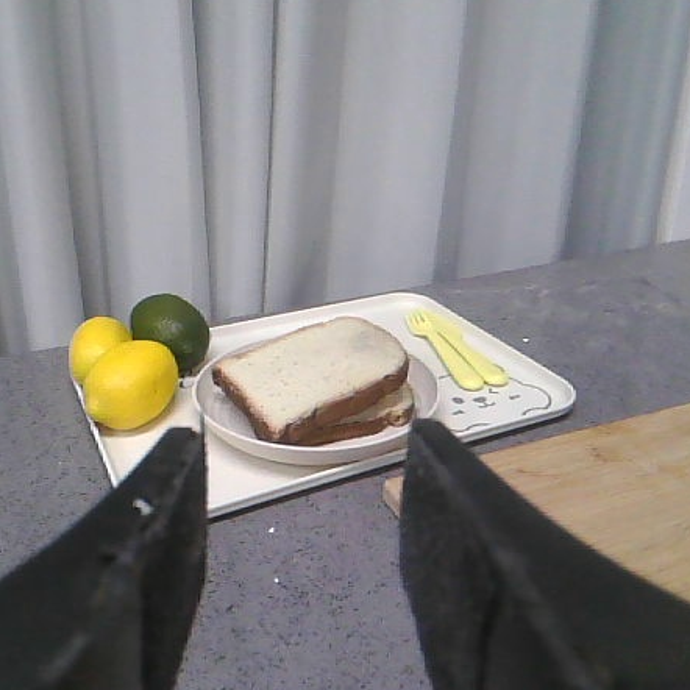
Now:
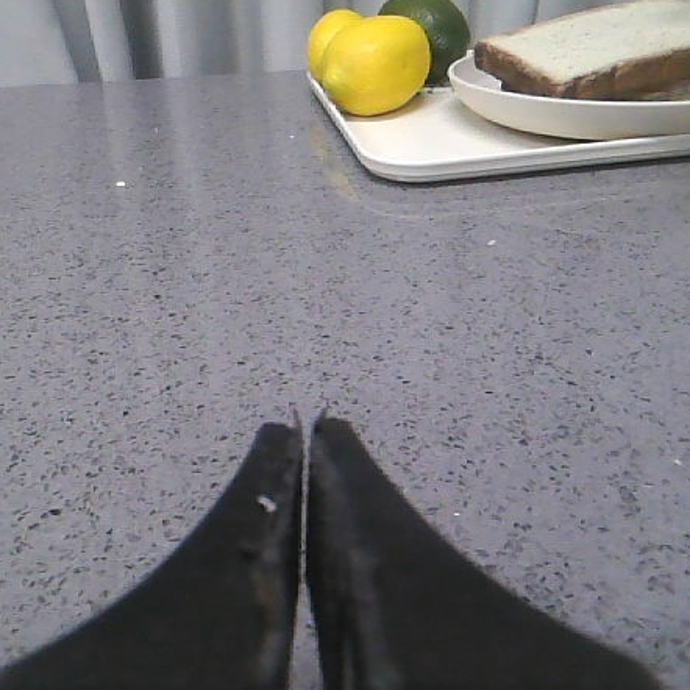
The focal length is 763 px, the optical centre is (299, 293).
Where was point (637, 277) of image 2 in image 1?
[330, 648]
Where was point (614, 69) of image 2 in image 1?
[314, 411]
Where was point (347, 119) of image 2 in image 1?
[108, 434]
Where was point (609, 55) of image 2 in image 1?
[311, 394]
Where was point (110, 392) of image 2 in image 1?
out of view
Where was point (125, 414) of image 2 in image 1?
out of view
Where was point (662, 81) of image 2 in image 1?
[352, 412]
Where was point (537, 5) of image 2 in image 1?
[266, 277]
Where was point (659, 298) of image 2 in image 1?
[343, 677]
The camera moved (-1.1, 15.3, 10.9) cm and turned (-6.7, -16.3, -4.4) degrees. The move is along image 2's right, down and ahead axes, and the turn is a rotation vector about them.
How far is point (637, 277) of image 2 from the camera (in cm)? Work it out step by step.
In image 1: (330, 648)
Lens distortion: small
Corrected for the turn = (330, 648) rotated by (6.7, 16.3, 4.4) degrees = (524, 568)
Disparity in y = 568 − 277 = 291 px
Pixels from centre = 568 − 293 = 275 px
Depth = (focal length × move down − pixels from centre × move ahead) ÷ disparity = (763 × 15.3 − 275 × 10.9) ÷ 291 = (11673.9 − 2997.5) ÷ 291 = 8676.4 ÷ 291 = 29.8 cm
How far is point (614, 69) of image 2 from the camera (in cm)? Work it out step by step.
In image 1: (314, 411)
Lens distortion: small
Corrected for the turn = (314, 411) rotated by (6.7, 16.3, 4.4) degrees = (531, 333)
Disparity in y = 333 − 69 = 264 px
Pixels from centre = 333 − 293 = 40 px
Depth = (focal length × move down − pixels from centre × move ahead) ÷ disparity = (763 × 15.3 − 40 × 10.9) ÷ 264 = (11673.9 − 436) ÷ 264 = 11237.9 ÷ 264 = 42.6 cm
